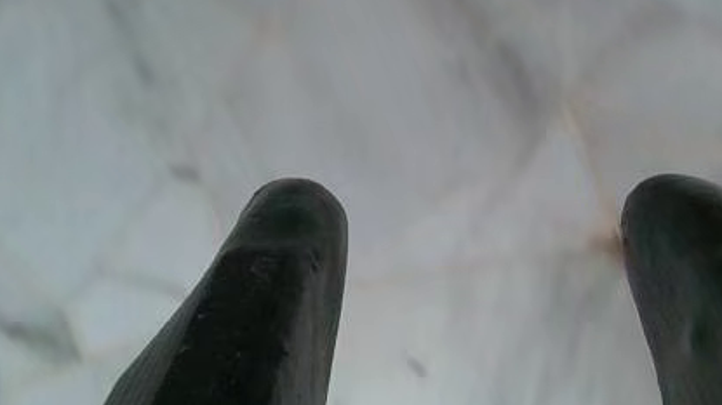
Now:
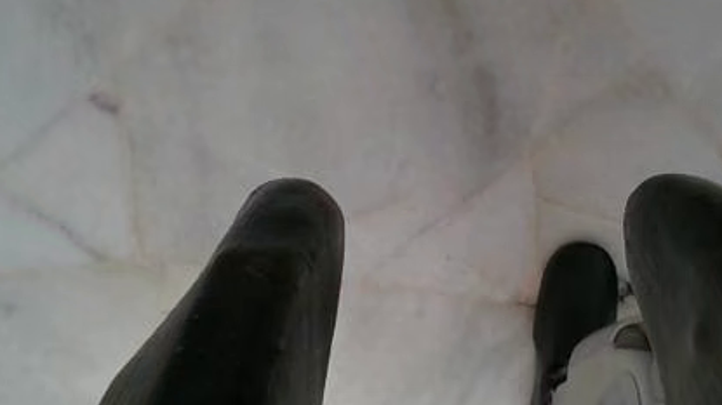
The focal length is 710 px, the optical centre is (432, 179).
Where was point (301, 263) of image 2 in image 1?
on the gripper
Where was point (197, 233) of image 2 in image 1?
hidden
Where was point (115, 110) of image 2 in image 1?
[195, 175]
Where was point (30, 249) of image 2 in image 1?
[146, 318]
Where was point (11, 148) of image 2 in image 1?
[113, 233]
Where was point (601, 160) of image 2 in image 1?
[635, 93]
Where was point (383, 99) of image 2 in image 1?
[423, 97]
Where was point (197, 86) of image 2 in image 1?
[259, 133]
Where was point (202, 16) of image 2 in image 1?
[250, 73]
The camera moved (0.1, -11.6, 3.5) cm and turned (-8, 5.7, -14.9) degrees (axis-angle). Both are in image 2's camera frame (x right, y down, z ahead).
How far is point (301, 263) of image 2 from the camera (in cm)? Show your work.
Match in image 1: it moves with the camera, so can't triangulate
Estimated depth ≈ 7.7 cm
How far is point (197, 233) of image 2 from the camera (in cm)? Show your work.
Match in image 1: hidden, so can't triangulate
Estimated depth ≈ 67.6 cm
